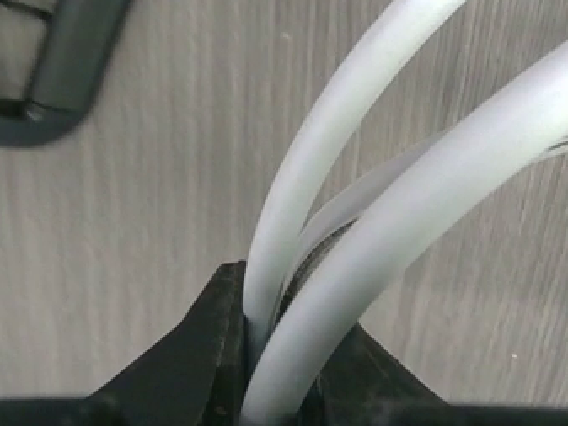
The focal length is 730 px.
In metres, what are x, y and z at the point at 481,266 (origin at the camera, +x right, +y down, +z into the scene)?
(0.083, 0.022, 0.307)

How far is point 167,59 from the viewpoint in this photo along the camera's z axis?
0.962 feet

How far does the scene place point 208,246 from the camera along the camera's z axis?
0.33 meters

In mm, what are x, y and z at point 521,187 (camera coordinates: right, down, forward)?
(94, -10, 287)

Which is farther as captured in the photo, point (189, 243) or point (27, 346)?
point (27, 346)

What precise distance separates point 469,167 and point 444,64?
21.0 cm

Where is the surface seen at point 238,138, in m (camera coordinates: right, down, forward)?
(-0.019, -0.031, 0.303)

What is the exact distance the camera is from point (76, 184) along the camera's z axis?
0.33 meters

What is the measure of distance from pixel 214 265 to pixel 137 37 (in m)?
0.11

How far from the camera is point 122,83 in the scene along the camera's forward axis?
0.992 feet

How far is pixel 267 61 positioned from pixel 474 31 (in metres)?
0.08

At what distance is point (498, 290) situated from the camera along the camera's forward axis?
31.0 centimetres

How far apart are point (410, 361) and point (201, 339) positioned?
0.26 meters

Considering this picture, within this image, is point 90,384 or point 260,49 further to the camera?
point 90,384

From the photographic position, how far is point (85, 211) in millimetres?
334

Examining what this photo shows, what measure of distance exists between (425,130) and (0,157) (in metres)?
0.19

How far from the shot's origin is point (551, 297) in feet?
1.00

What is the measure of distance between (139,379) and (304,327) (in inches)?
0.80

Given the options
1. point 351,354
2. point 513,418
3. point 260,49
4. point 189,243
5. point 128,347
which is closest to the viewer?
point 513,418

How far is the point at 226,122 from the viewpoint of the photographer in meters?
0.30

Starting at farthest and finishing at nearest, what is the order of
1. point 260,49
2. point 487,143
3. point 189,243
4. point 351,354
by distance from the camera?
1. point 189,243
2. point 260,49
3. point 351,354
4. point 487,143

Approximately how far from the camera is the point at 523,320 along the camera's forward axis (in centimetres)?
31.4
